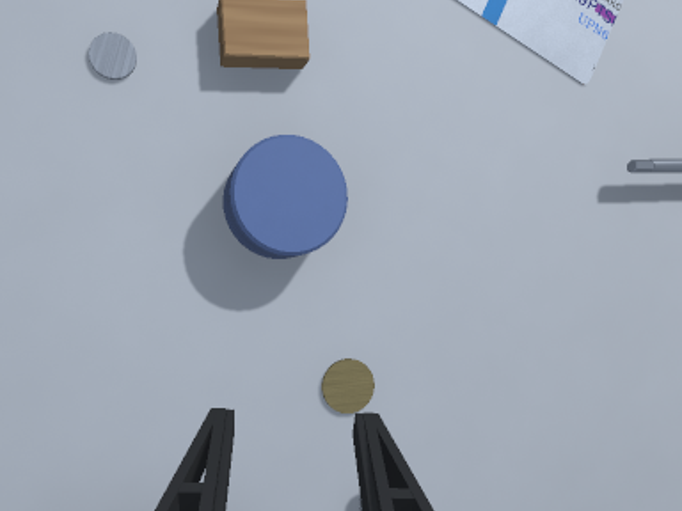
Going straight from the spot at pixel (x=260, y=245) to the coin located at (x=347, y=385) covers 0.08m.
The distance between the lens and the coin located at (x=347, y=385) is 0.25m.
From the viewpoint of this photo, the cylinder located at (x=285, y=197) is 0.22m away.
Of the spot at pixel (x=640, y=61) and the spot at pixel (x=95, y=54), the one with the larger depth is the spot at pixel (x=640, y=61).
